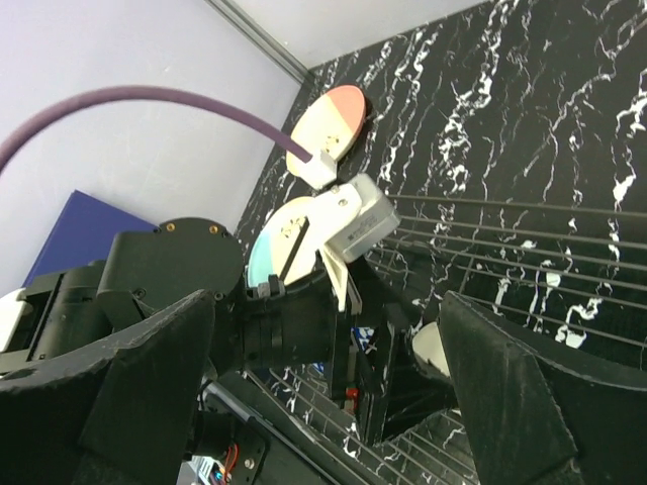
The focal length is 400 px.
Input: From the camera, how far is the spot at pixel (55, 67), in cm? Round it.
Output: I'd say 68 cm.
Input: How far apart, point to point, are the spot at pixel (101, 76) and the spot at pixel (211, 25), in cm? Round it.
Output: Roughly 26 cm in a straight line.
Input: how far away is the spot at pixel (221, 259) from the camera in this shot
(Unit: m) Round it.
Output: About 0.20 m.
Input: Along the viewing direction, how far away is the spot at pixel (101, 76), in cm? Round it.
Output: Roughly 72 cm.
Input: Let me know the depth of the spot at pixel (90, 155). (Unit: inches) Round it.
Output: 29 in.
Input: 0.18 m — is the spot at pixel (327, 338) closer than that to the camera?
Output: no
